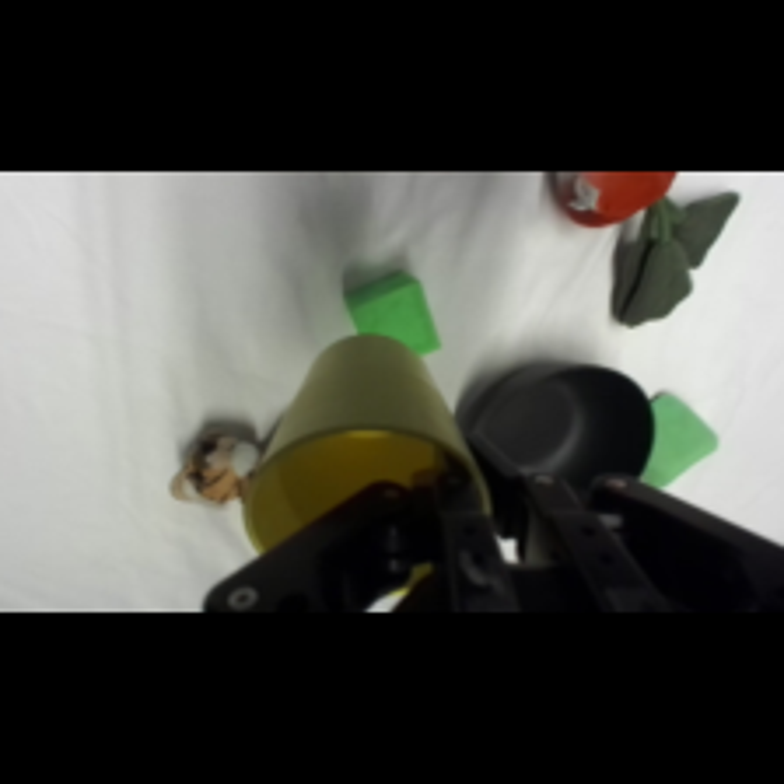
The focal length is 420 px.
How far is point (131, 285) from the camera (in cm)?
31.8
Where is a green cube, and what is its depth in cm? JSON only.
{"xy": [397, 306], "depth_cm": 31.2}
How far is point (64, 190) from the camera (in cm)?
28.9
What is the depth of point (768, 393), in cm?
47.8
